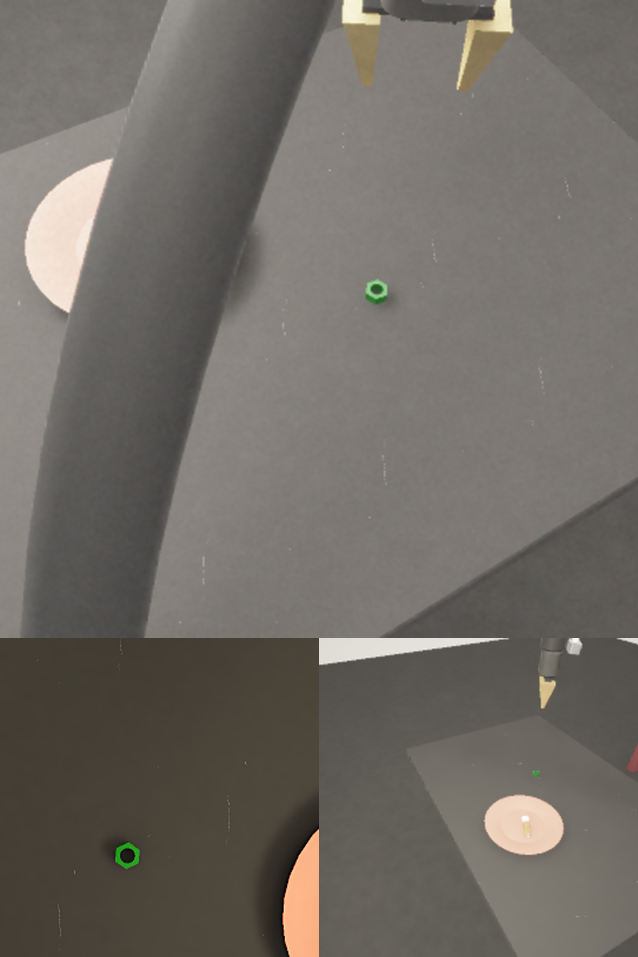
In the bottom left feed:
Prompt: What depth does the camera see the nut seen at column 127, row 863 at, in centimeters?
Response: Depth: 35.4 cm.

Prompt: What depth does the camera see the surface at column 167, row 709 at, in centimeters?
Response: Depth: 37.2 cm.

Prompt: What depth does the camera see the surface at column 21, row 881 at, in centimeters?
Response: Depth: 35.3 cm.

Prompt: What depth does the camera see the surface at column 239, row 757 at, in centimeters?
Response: Depth: 37.8 cm.

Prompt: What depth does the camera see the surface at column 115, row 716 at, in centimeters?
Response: Depth: 36.7 cm.

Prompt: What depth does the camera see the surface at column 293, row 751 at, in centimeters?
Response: Depth: 38.4 cm.

